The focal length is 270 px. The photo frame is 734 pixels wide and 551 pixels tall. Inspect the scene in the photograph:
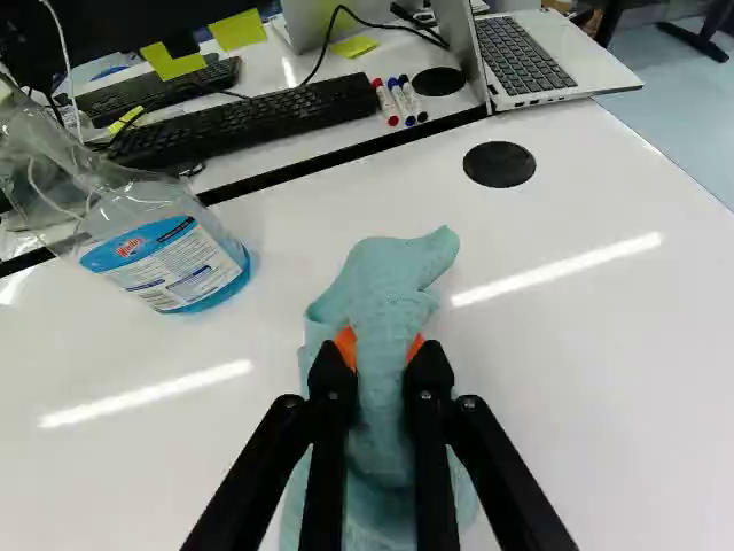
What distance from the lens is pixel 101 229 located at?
7.96 inches

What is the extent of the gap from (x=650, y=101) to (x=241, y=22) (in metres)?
2.192

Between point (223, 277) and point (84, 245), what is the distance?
0.105 meters

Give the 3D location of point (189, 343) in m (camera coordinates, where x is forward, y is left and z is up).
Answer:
(0.286, 0.196, -0.061)

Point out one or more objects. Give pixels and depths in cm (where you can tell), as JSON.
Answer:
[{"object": "spray bottle", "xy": [173, 247], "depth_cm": 23.5}, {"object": "green towel", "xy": [385, 287]}, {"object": "laptop", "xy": [526, 57], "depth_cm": 43.8}, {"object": "keyboard", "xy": [247, 122], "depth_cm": 42.2}]

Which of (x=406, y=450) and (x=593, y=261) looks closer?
(x=406, y=450)

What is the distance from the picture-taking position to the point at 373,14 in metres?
0.559

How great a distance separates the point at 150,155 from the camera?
41.2cm

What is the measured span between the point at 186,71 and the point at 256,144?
147 mm

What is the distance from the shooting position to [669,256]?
0.268m

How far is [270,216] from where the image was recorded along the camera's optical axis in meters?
0.365

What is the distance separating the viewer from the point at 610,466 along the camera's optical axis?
0.196 meters

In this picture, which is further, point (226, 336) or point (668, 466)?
point (226, 336)

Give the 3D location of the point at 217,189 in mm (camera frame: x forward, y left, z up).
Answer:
(403, 235, 141)

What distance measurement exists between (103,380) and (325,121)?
17.20 inches

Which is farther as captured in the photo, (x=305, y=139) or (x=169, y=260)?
(x=305, y=139)

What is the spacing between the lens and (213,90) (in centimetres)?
53.3

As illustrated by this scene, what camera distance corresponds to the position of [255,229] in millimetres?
357
